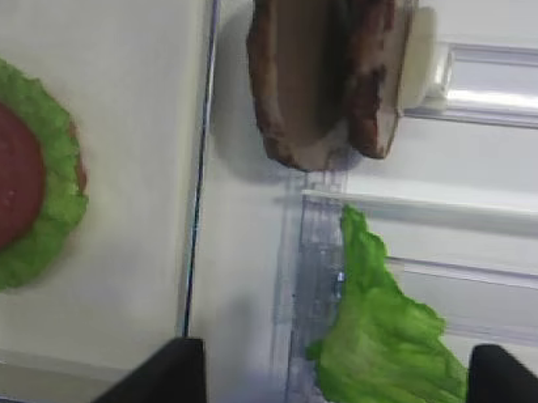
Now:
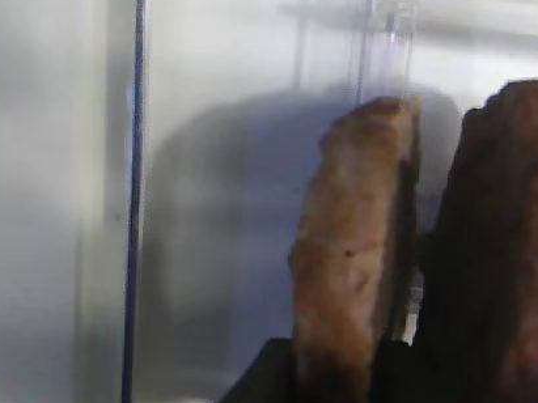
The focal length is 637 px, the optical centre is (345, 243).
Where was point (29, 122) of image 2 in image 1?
[168, 6]
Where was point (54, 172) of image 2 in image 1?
[178, 34]
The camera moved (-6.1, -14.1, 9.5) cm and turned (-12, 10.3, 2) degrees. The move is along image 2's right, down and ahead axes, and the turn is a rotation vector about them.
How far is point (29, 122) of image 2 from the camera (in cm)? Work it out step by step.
In image 1: (168, 6)
Lens distortion: small
Corrected for the turn = (168, 6) rotated by (12, -10.3, -2) degrees = (-6, -178)
Disparity in y = -178 - 122 = -300 px
Pixels from centre = -178 - 243 = -421 px
Depth = (focal length * move down - pixels from centre * move ahead) / disparity = (637 * (-14.1) - (-421) * 9.5) / (-300) = (-8981.7 - (-3999.5)) / (-300) = -4982.2 / (-300) = 16.6 cm
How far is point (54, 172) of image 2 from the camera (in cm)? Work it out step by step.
In image 1: (178, 34)
Lens distortion: small
Corrected for the turn = (178, 34) rotated by (12, -10.3, -2) degrees = (11, -141)
Disparity in y = -141 - 172 = -313 px
Pixels from centre = -141 - 243 = -384 px
Depth = (focal length * move down - pixels from centre * move ahead) / disparity = (637 * (-14.1) - (-384) * 9.5) / (-313) = (-8981.7 - (-3648)) / (-313) = -5333.7 / (-313) = 17.0 cm
